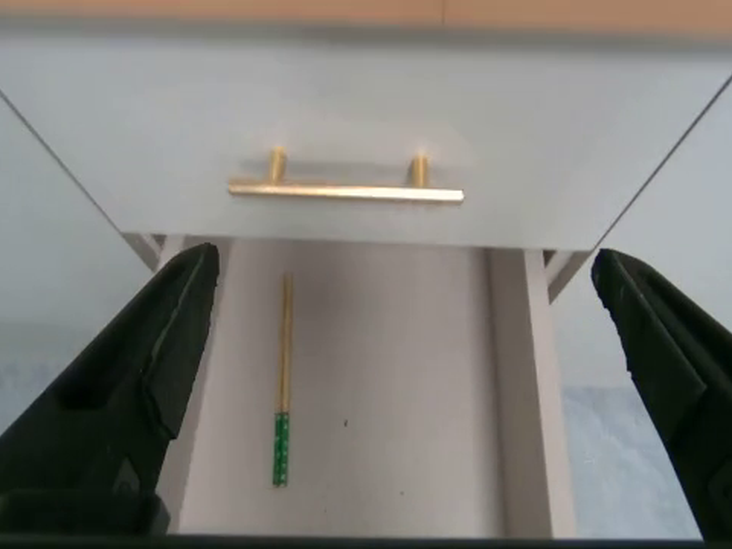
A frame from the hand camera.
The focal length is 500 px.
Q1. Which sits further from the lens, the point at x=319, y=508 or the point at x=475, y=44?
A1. The point at x=319, y=508

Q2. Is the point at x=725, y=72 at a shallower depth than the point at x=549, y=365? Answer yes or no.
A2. Yes

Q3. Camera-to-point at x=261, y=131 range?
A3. Approximately 322 millimetres

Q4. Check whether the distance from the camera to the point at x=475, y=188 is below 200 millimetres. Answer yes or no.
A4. No

